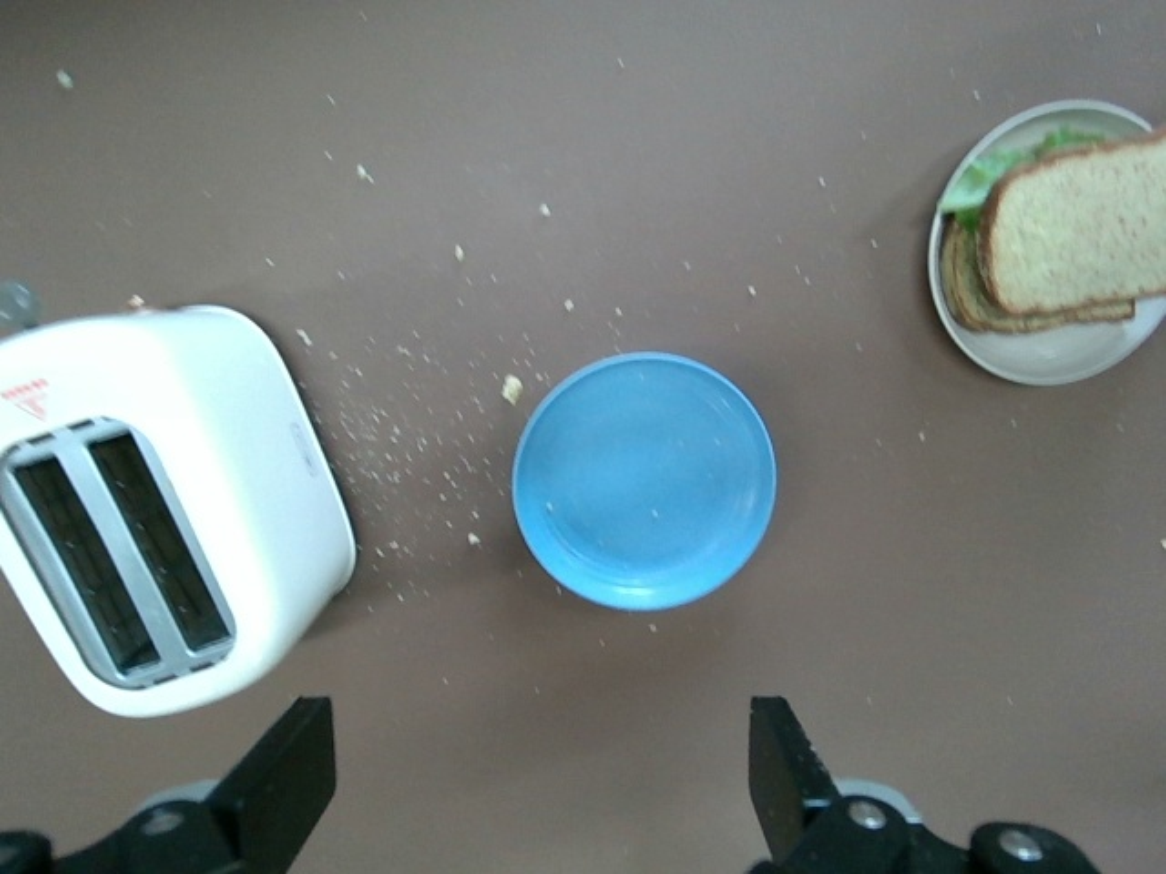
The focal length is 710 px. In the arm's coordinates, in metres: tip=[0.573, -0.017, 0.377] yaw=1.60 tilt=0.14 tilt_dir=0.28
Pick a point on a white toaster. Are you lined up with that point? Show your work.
White toaster: pixel (157, 507)
Going straight down, the gripper lands at: (557, 418)
Gap right in the picture: about -0.220 m
Gap up in the picture: about -0.017 m
Picture right, in the arm's axes = (cos(yaw), sin(yaw)) = (cos(1.60), sin(1.60)) = (-0.029, 1.000)
Picture up, in the arm's axes = (-sin(yaw), cos(yaw)) = (-1.000, -0.029)
Move = gap right * picture right + gap up * picture up = -0.220 * (-0.029, 1.000) + (-0.017) * (-1.000, -0.029) = (0.023, -0.220) m
New position = tip + move = (0.573, -0.017) + (0.023, -0.220) = (0.596, -0.237) m
Length of the move = sqrt(0.023^2 + (-0.220)^2) = 0.221 m
Lined up (within 0.02 m)? 0.221 >= 0.02, so no
